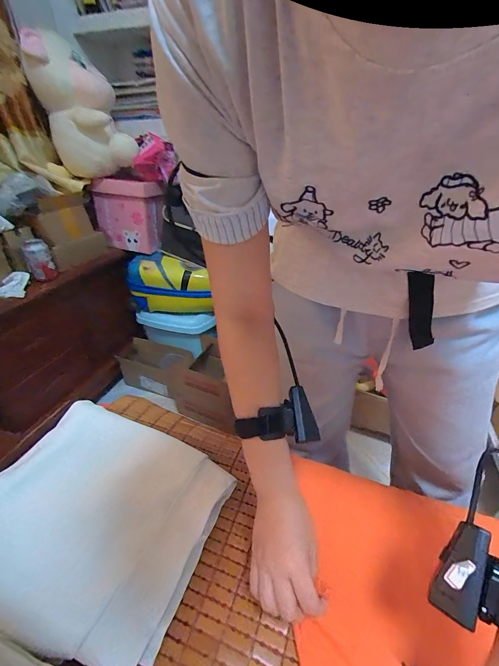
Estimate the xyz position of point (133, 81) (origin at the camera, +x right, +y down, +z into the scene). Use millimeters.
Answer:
(-450, -979, 1162)

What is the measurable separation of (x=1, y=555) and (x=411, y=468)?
64.0 cm

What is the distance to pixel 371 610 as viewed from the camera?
321 mm

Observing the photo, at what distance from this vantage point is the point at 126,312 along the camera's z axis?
52.14 inches

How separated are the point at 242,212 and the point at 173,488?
368 mm

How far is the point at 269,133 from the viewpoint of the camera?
0.210 metres

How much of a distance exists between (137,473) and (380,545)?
34.4 centimetres

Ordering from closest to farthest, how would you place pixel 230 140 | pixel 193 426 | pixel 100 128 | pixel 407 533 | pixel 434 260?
1. pixel 230 140
2. pixel 434 260
3. pixel 407 533
4. pixel 193 426
5. pixel 100 128

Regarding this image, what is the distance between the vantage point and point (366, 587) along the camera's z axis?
1.107 feet

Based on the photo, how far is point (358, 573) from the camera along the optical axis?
0.350 m

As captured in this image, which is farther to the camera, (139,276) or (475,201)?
(139,276)

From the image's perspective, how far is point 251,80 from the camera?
187 millimetres

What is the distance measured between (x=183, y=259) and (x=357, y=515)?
3.177 feet

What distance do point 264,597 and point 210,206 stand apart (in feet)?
1.248

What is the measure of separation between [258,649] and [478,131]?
47.9cm

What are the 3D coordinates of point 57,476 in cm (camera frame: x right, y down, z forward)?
(-27.2, 20.3, 42.2)

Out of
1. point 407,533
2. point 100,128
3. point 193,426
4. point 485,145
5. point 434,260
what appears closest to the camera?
point 485,145

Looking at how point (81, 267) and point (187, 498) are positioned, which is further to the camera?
point (81, 267)

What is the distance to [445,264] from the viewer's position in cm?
25.2

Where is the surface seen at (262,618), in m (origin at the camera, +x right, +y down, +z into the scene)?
(0.014, 0.312, 0.326)

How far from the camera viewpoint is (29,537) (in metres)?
0.360

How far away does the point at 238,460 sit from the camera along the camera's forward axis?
482 millimetres

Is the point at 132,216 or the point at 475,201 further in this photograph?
the point at 132,216
